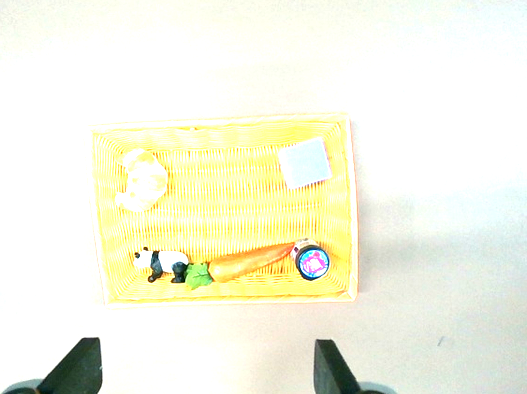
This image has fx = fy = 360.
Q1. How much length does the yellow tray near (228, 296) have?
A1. about 401 millimeters

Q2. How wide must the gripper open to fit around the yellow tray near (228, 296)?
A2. about 278 millimeters

